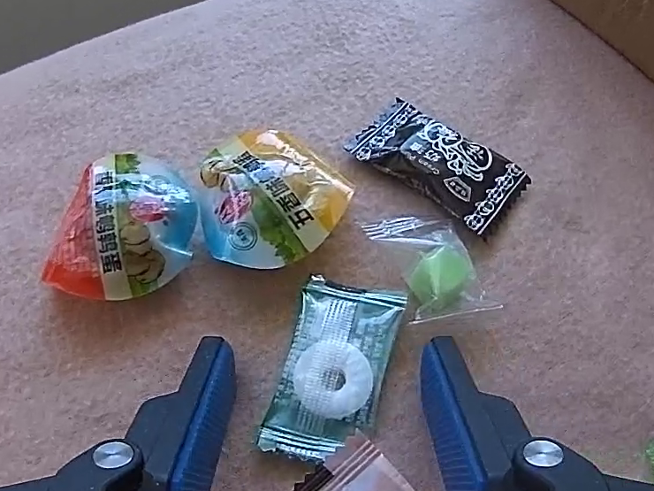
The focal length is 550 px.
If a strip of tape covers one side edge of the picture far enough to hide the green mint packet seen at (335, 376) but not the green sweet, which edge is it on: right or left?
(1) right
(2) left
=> (2)
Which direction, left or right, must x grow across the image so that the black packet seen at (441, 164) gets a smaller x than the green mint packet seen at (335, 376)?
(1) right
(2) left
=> (2)
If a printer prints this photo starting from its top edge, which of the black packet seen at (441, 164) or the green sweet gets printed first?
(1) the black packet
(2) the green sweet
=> (1)
